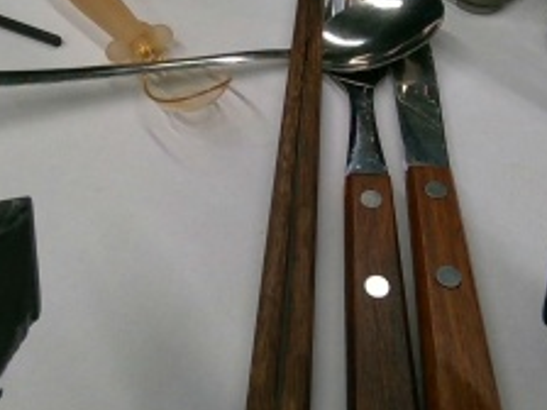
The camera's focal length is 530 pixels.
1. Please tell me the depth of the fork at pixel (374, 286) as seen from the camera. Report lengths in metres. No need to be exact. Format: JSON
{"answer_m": 0.13}
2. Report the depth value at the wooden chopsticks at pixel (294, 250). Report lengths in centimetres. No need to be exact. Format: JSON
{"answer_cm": 14}
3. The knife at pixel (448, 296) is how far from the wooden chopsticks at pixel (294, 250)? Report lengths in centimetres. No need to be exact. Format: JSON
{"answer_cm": 4}
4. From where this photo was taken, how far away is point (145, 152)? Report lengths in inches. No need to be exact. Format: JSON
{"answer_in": 7}
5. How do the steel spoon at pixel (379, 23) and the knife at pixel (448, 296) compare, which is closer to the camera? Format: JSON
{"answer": "knife"}
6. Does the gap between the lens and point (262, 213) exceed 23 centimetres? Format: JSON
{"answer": false}
